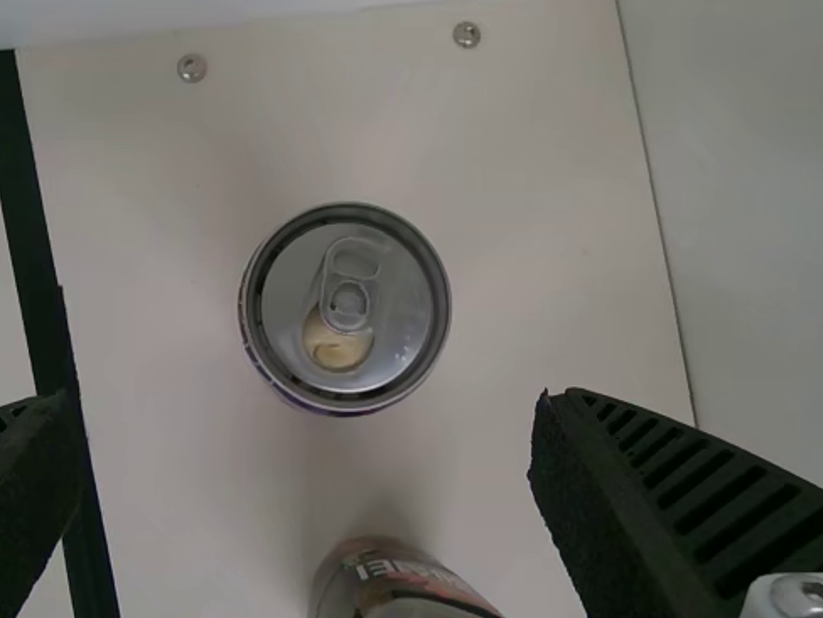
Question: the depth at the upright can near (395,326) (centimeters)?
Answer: ~17.3 centimeters

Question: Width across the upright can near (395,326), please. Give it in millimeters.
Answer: ~55 millimeters

